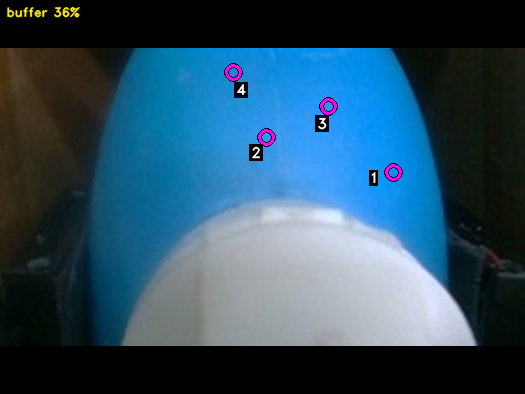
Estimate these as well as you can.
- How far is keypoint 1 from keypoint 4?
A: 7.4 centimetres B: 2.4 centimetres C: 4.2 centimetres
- B: 2.4 centimetres
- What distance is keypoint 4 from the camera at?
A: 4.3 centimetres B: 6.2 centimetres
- B: 6.2 centimetres
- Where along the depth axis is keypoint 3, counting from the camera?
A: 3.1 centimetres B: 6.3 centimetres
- B: 6.3 centimetres
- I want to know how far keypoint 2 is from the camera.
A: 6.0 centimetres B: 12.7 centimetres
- A: 6.0 centimetres
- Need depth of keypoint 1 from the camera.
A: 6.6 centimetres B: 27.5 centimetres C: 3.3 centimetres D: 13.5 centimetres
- A: 6.6 centimetres
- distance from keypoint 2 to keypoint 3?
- 0.9 centimetres
